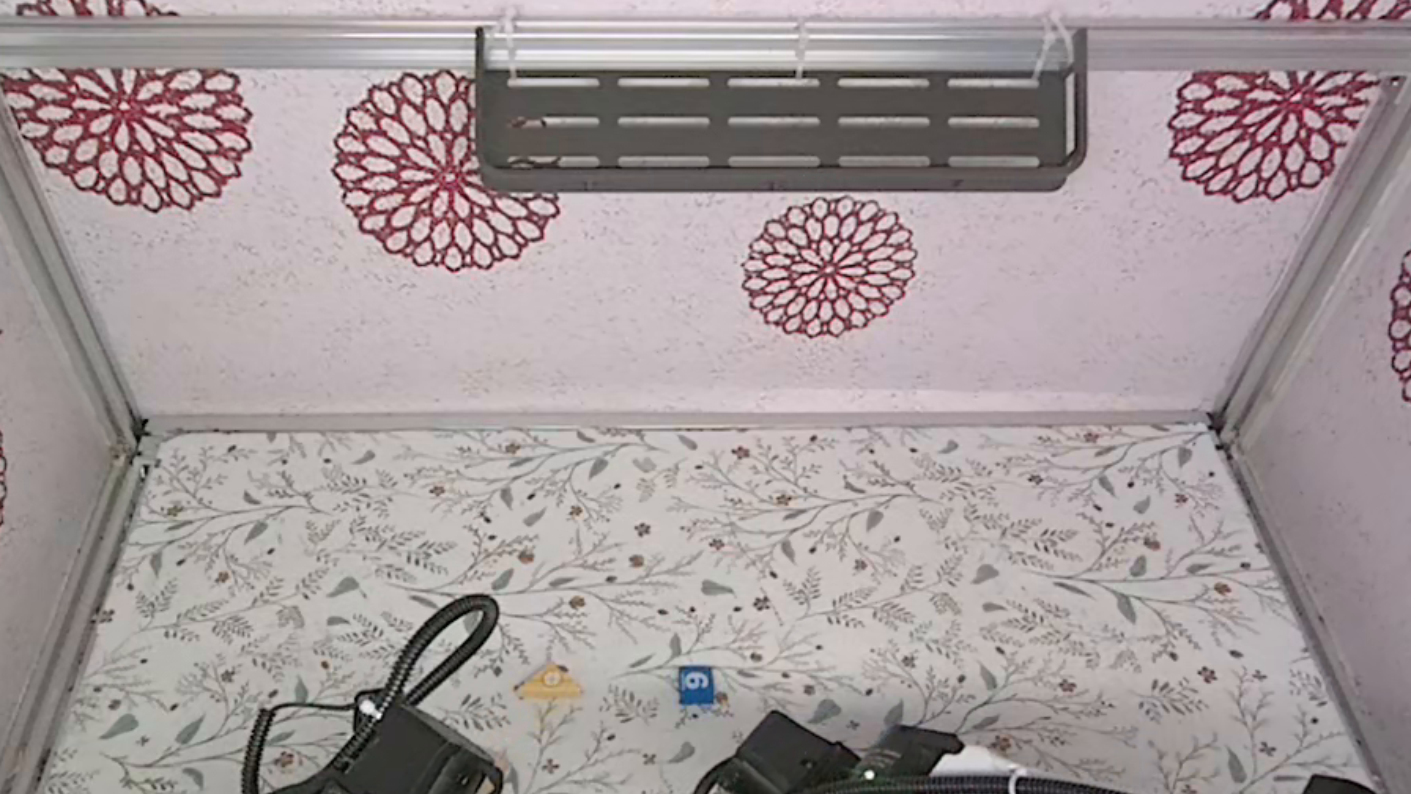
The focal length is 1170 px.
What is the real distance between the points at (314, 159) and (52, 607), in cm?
50.8
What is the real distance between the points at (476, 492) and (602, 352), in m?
0.198
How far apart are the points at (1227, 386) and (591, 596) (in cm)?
72.6
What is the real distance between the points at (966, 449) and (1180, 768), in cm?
38.5
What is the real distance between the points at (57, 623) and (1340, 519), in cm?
124.0
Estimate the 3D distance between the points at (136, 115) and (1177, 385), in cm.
106.1
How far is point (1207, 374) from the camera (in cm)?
125.2
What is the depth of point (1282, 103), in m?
1.014
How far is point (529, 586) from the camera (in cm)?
110.6
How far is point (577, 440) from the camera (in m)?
1.232
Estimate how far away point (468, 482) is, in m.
1.191
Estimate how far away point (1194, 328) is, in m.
1.201
